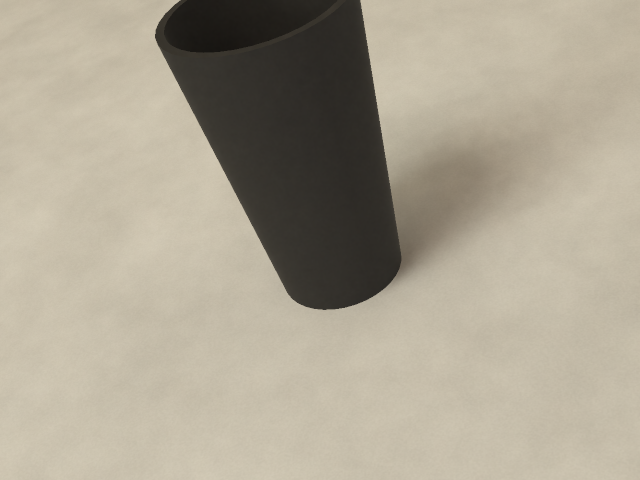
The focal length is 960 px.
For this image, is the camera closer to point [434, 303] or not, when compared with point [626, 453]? no
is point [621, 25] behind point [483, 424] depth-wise yes
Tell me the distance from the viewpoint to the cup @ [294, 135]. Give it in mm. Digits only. 296
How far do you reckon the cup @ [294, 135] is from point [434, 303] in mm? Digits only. 84
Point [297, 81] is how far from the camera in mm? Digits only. 285
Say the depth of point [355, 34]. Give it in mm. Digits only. 294
